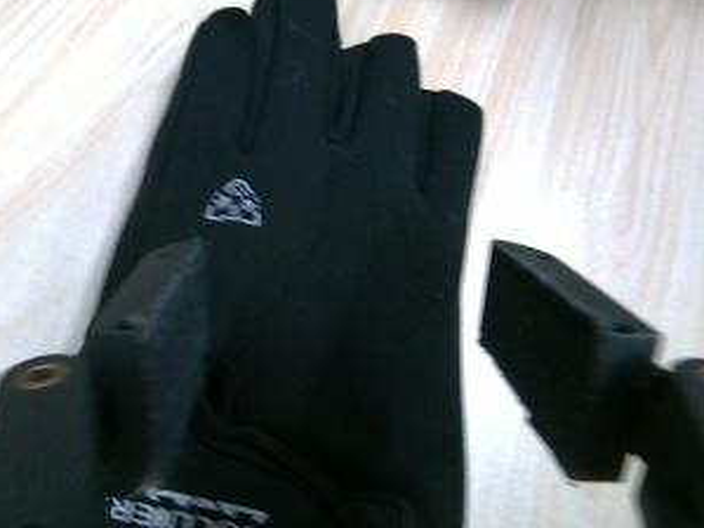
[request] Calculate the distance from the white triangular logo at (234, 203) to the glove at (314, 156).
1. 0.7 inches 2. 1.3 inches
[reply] 2
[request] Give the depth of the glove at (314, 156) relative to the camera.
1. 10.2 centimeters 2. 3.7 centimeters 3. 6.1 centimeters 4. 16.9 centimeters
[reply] 4
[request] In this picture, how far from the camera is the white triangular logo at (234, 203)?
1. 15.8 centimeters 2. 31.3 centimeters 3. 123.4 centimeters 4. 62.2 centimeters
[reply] 1
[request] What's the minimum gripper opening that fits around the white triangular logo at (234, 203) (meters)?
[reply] 0.015 meters
